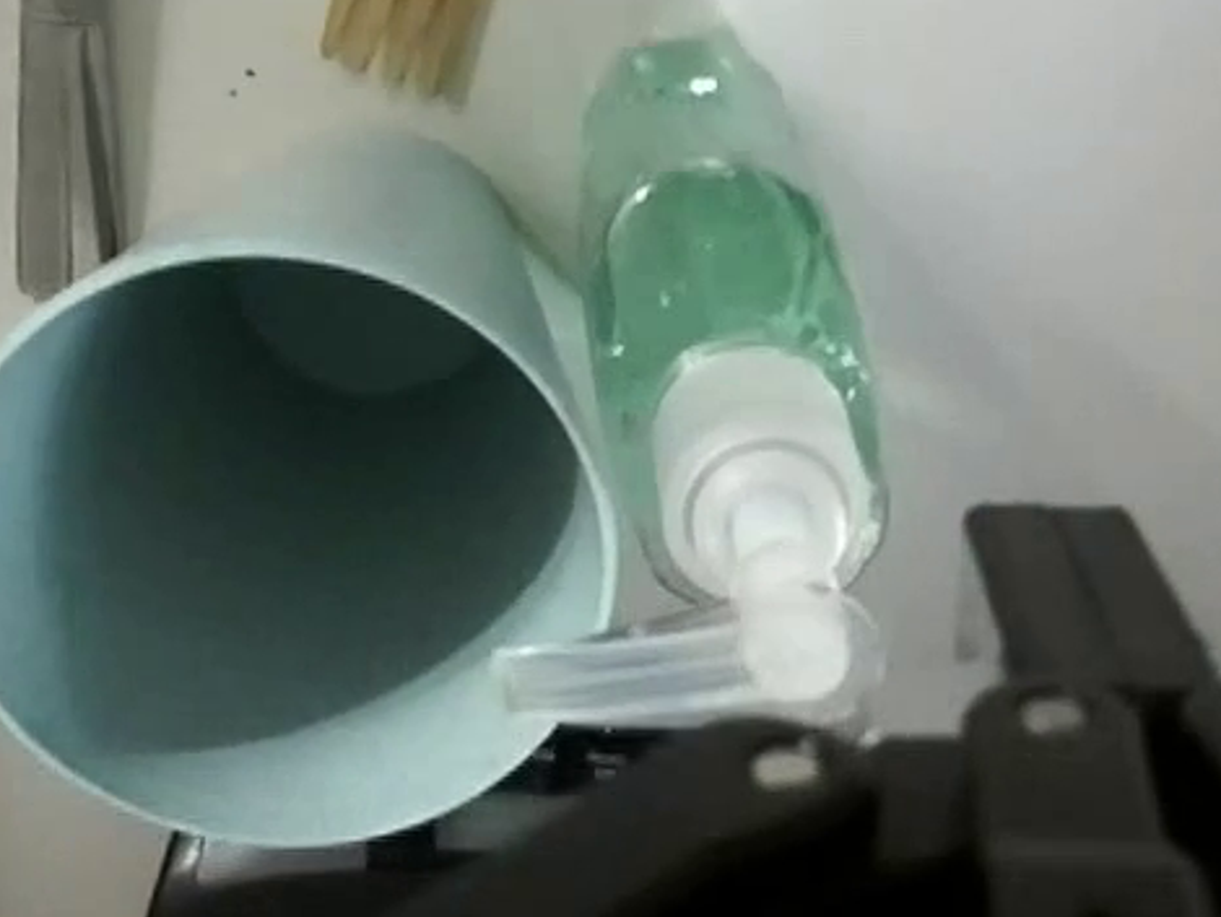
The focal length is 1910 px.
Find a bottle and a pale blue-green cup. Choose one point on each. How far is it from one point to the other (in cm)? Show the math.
Bottle: pixel (715, 287), depth ≈ 24.1 cm
Pale blue-green cup: pixel (266, 507), depth ≈ 33.7 cm
Difference in the image plane ≈ 8.6 cm
Depth difference = 33.7 - 24.1 = 9.6 cm
Distance = √(difference in the image plane² + depth difference²) = √(8.6² + 9.6²) = 12.9 cm
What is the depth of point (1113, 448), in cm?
39.6
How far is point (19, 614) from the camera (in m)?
0.26
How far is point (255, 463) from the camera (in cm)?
34.5
